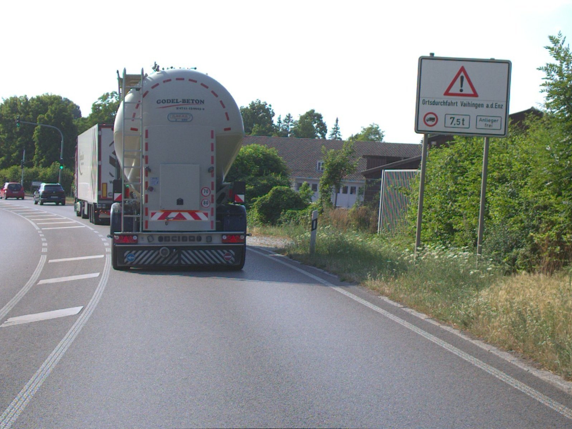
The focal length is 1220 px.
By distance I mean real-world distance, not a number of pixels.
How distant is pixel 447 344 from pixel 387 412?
4066 millimetres

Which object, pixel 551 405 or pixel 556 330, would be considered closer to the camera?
pixel 551 405

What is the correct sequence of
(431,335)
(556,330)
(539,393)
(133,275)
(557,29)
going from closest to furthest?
1. (539,393)
2. (556,330)
3. (431,335)
4. (557,29)
5. (133,275)

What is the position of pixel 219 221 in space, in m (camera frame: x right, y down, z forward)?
(-1.22, 0.12, 22.43)

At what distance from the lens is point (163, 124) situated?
22518 millimetres

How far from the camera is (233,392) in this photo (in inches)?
365

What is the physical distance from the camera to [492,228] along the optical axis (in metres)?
25.2

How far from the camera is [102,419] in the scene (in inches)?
321

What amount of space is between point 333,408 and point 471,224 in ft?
57.1

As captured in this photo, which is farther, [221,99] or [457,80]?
[221,99]

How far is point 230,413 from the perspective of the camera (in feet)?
27.7

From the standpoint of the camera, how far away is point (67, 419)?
8108 mm

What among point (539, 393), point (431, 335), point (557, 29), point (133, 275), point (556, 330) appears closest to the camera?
point (539, 393)

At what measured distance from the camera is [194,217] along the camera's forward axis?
22.3 m

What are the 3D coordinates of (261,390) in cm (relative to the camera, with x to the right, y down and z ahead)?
(-18, 134, 939)

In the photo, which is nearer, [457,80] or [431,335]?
[431,335]

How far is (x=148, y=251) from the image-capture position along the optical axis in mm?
22279

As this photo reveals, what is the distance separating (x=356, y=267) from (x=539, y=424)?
1425 cm

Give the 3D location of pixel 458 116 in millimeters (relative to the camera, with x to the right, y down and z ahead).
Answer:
(2808, -1586, 20011)

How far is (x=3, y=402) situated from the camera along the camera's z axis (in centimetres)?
873

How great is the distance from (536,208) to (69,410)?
1570cm

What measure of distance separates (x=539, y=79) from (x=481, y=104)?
113cm

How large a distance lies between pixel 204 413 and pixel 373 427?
1.18 metres
